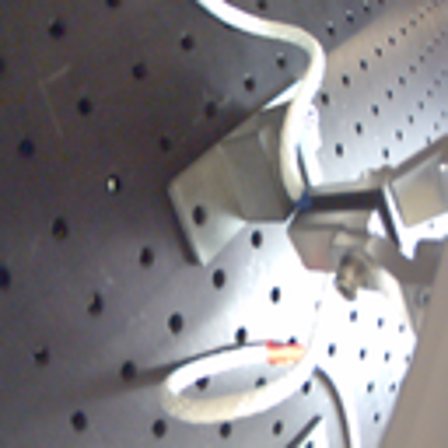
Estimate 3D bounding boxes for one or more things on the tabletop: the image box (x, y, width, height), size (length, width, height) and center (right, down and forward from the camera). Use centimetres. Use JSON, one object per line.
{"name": "metal bracket", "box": [168, 108, 122, 158], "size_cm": [5.2, 3.0, 3.0], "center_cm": [0.8, -1.2, 15.0]}

